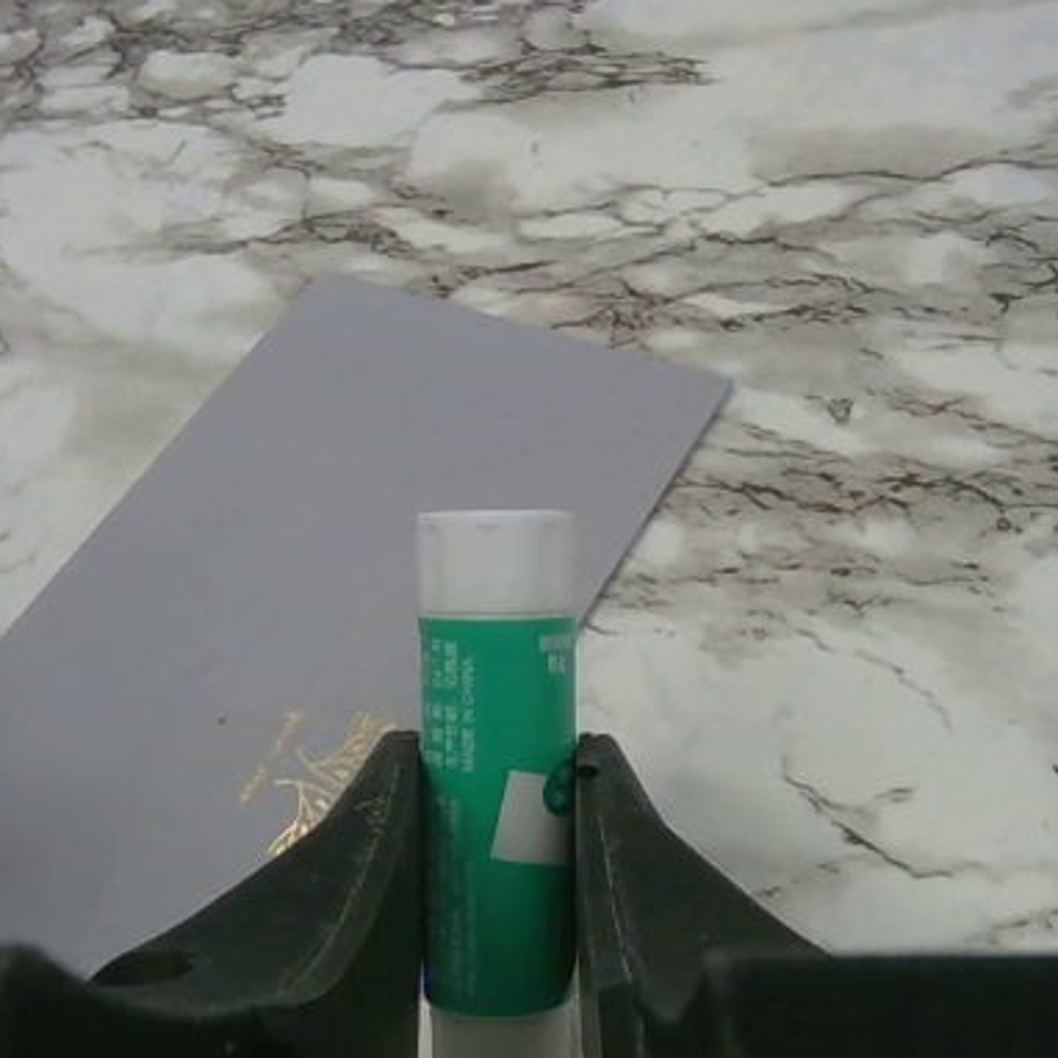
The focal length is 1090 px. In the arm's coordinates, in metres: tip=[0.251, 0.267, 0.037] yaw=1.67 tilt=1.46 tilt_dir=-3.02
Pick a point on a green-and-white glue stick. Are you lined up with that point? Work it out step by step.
Green-and-white glue stick: pixel (497, 569)
Going straight down, the gripper lands at: (506, 767)
Offset right in the picture: about 0.006 m
Offset up in the picture: about 0.010 m
Picture right, in the arm's axes = (cos(yaw), sin(yaw)) = (cos(1.67), sin(1.67)) = (-0.099, 0.995)
Picture up, in the arm's axes = (-sin(yaw), cos(yaw)) = (-0.995, -0.099)
Move = offset right * picture right + offset up * picture up = 0.006 * (-0.099, 0.995) + 0.010 * (-0.995, -0.099) = (-0.011, 0.005) m
Target = tip + move = (0.251, 0.267) + (-0.011, 0.005) = (0.240, 0.272) m
Length of the move = sqrt((-0.011)^2 + 0.005^2) = 0.012 m
Lined up (within 0.02 m)? 0.012 < 0.02, so yes
